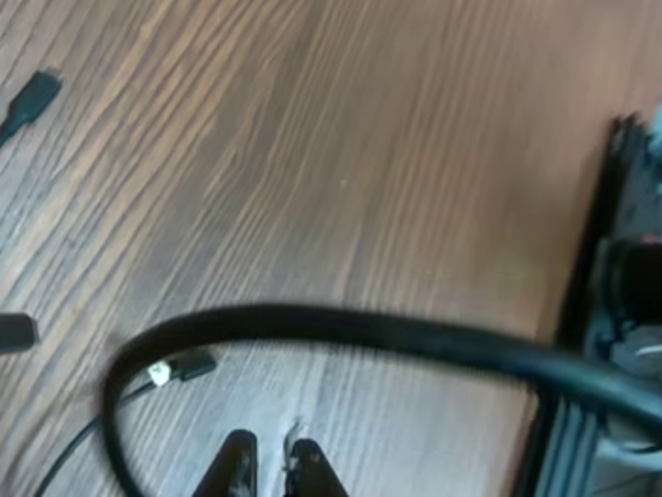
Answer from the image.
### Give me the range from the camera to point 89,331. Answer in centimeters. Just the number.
27.1

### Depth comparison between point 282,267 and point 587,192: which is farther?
point 587,192

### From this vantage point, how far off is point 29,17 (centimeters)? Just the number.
26.2

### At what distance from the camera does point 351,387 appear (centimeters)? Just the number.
36.2

